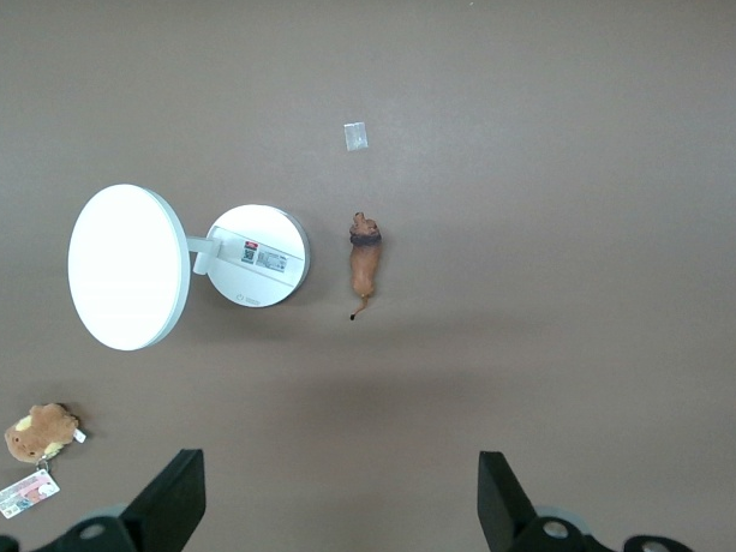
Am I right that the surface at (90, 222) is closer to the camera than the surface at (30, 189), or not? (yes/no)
yes

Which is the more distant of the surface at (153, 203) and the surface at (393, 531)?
The surface at (393, 531) is further.

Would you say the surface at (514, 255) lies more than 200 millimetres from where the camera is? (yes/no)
yes

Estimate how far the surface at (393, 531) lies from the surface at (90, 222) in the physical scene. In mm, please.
approx 512 millimetres

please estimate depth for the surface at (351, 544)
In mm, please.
It's 605 millimetres away.

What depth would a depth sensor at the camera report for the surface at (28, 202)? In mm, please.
It's roughly 576 millimetres from the lens.

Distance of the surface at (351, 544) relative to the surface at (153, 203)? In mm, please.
~513 millimetres

